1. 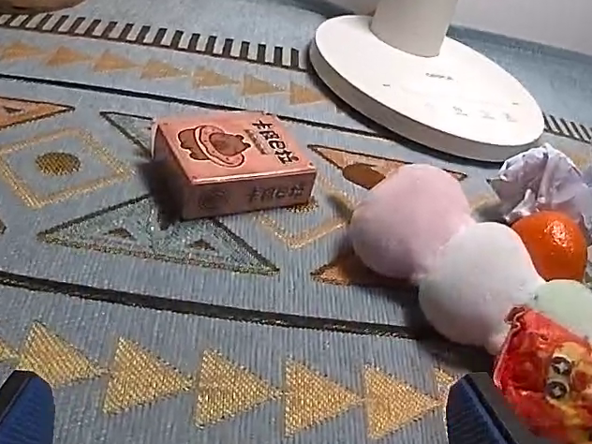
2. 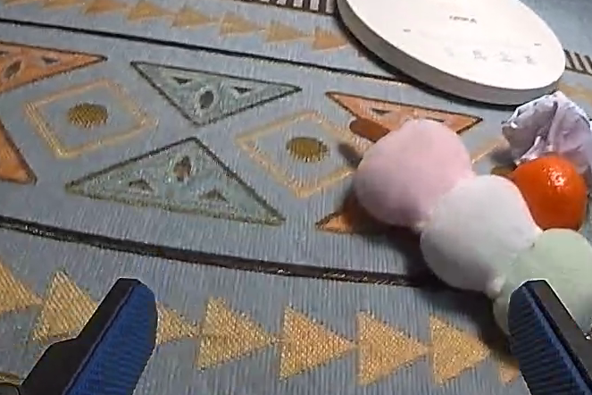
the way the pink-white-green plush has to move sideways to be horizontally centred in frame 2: left.
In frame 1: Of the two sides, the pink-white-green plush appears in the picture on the right.
